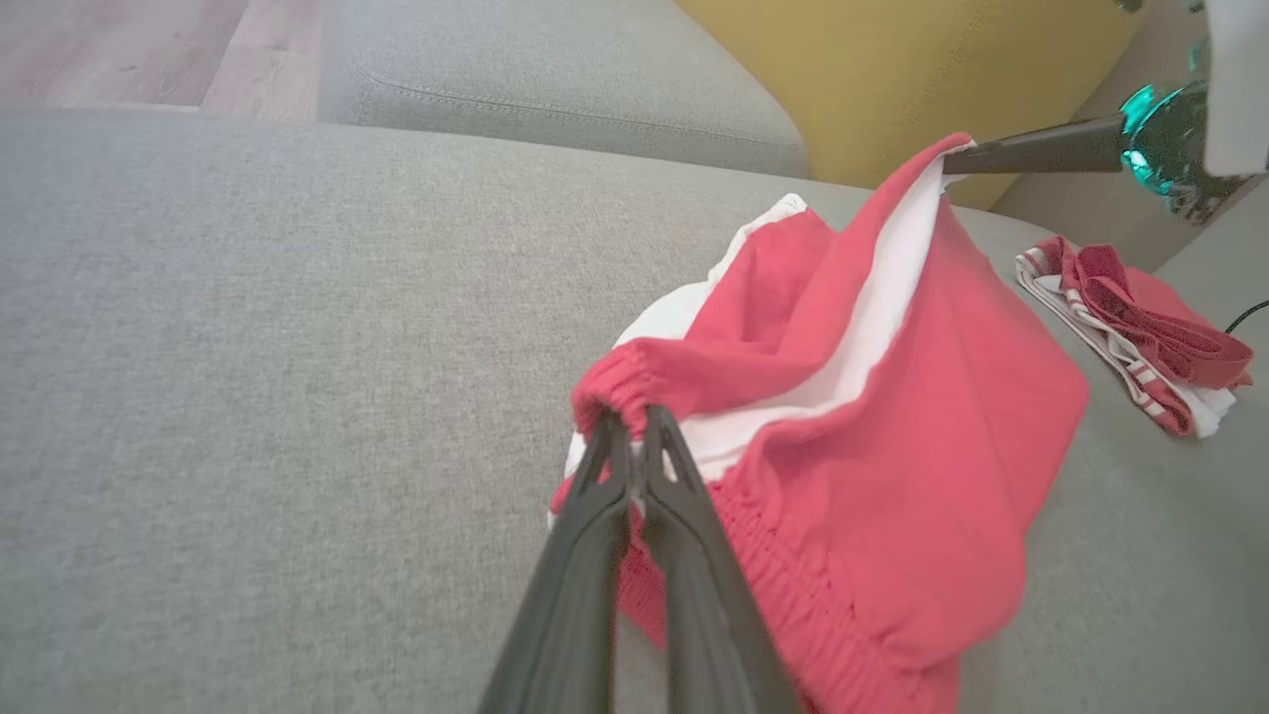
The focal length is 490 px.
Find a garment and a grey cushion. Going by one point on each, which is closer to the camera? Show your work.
Garment: at (853, 330), depth ≈ 17.9 cm
Grey cushion: at (601, 75), depth ≈ 50.0 cm
Compare the depths: 17.9 < 50.0
Closer: garment
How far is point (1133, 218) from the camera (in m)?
0.607
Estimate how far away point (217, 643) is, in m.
0.115
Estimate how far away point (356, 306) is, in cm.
18.9
